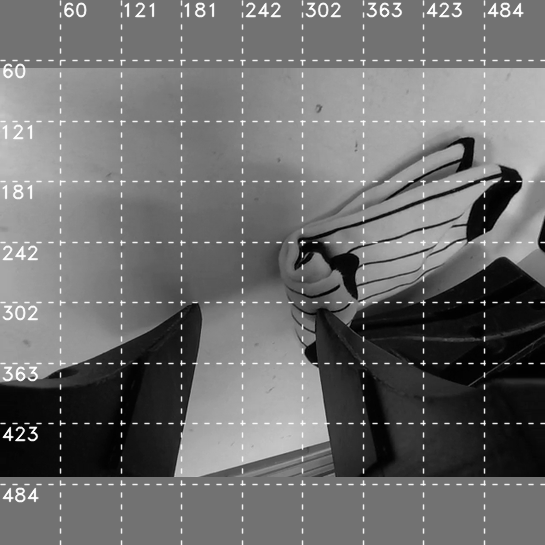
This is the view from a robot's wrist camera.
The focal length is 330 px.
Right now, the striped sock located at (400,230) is 8 cm from the gripper tips.
